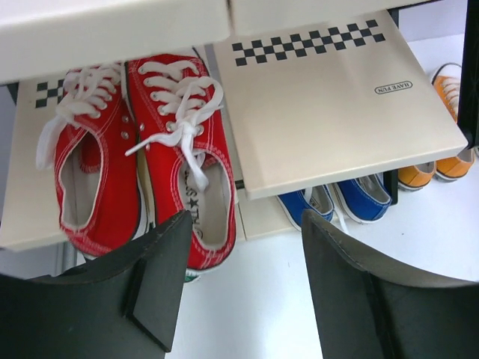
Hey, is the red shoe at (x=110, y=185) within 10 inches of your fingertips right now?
Yes
